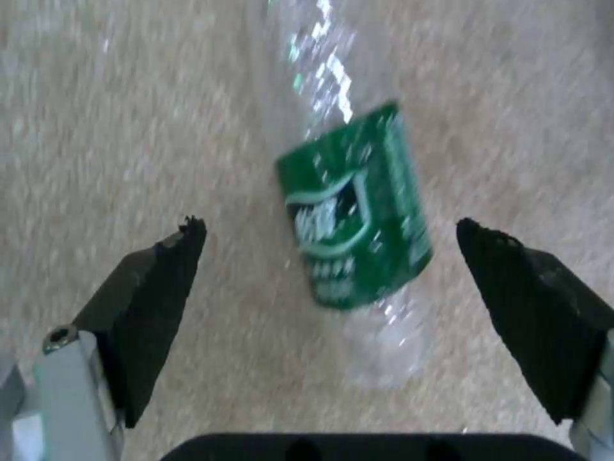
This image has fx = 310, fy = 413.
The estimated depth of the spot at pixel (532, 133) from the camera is 222 mm.
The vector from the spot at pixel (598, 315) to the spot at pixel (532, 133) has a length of 188 mm.
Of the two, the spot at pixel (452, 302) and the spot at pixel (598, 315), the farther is the spot at pixel (452, 302).
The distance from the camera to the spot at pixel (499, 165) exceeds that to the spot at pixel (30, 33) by 98 mm.
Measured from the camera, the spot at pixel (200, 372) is 148 mm away.
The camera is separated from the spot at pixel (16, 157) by 115 mm.
